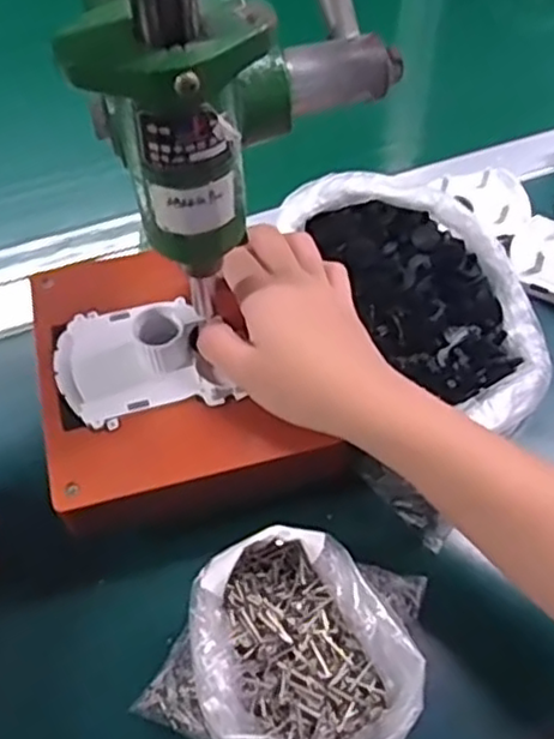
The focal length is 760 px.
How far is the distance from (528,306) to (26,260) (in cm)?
34.3

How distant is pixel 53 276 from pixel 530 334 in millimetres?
300

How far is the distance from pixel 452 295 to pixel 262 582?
0.24 meters

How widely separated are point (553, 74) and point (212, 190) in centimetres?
80.3

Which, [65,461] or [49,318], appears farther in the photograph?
[49,318]

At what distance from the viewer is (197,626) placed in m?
0.36

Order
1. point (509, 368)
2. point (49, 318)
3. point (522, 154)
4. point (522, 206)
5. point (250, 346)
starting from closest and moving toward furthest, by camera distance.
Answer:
1. point (250, 346)
2. point (49, 318)
3. point (509, 368)
4. point (522, 206)
5. point (522, 154)

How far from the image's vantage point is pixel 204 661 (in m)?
0.35

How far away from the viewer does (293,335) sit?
37.6 cm

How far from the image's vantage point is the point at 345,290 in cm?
41.9

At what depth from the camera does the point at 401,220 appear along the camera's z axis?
511 mm

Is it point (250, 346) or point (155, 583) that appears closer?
point (250, 346)

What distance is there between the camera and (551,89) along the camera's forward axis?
95.2 centimetres

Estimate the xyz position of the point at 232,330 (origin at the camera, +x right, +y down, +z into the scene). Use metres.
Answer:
(-0.022, -0.020, 0.383)

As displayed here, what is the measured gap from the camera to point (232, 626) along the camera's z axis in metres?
0.37

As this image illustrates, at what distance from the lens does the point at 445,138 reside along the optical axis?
108.8cm

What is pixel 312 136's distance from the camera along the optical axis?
3.673 ft

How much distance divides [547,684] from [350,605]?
0.399 feet

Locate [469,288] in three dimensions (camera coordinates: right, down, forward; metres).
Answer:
(0.131, -0.055, 0.509)

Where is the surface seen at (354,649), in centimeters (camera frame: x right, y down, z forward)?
(3.7, 13.4, 36.2)

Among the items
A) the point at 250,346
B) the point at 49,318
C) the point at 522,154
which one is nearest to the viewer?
the point at 250,346

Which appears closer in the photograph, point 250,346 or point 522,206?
point 250,346

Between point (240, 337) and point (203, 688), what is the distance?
0.535ft
